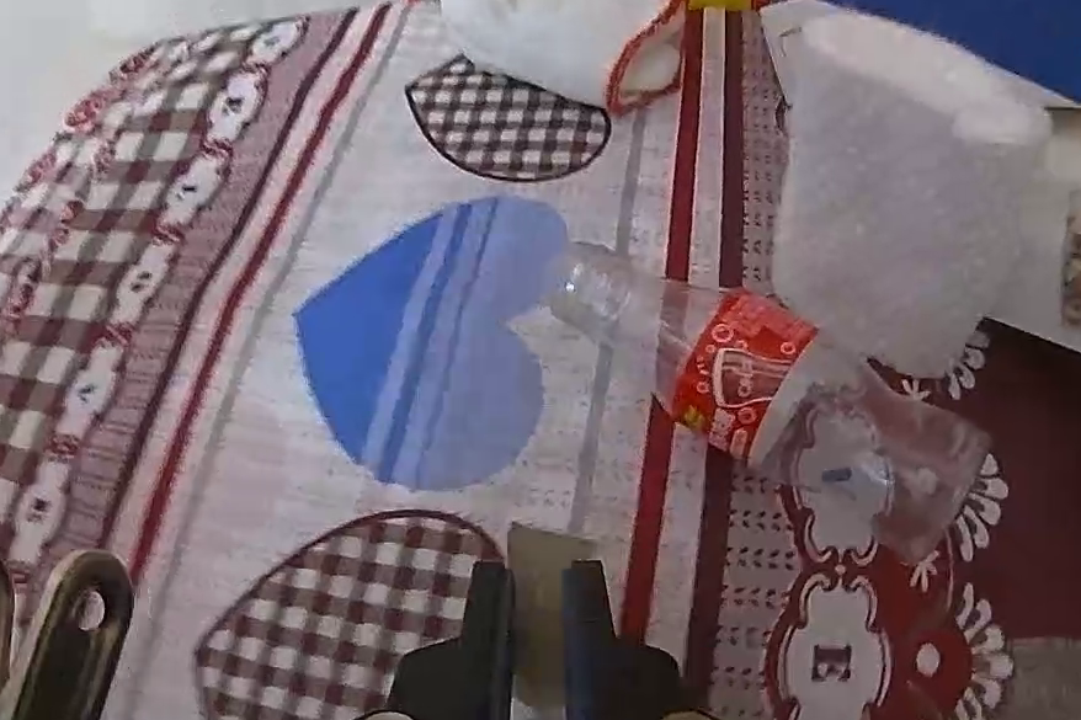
The span of the bottle at [750, 378] from edge to edge is 2.9 centimeters.
The camera is separated from the bottle at [750, 378] by 13.6 centimeters.
